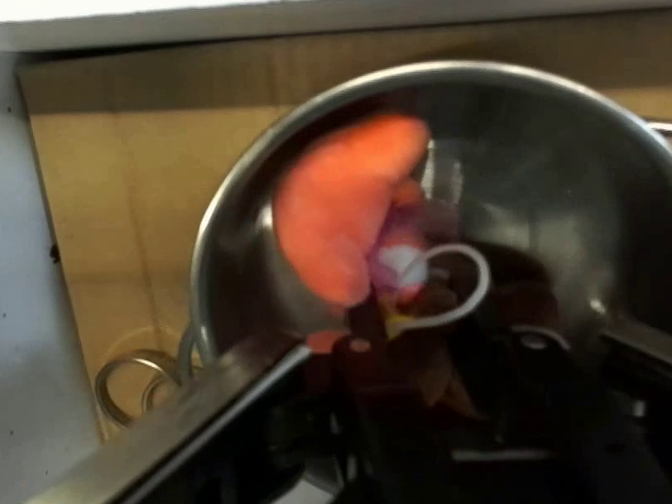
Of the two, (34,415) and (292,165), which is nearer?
(292,165)

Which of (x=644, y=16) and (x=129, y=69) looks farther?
(x=129, y=69)

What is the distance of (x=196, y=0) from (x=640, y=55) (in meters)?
0.123

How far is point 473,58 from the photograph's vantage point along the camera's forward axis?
0.176 m

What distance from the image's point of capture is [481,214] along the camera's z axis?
0.182 m

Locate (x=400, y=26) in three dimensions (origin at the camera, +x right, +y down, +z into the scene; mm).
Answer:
(18, -62, 168)

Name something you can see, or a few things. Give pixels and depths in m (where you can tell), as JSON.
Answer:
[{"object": "metal pot", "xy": [477, 69]}, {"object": "red-pink doll", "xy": [336, 213], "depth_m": 0.156}]

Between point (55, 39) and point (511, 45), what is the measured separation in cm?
12.4

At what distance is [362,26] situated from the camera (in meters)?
0.167

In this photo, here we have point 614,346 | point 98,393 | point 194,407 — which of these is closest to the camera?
point 194,407

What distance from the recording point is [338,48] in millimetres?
180

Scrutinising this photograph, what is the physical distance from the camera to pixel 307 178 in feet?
0.514

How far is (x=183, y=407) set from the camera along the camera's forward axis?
0.348 ft

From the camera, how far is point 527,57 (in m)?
0.173

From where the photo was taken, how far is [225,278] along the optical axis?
0.521 ft

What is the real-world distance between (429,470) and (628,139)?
0.098m

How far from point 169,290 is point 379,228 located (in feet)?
0.294

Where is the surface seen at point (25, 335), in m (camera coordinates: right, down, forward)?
(-0.102, 0.028, 0.196)
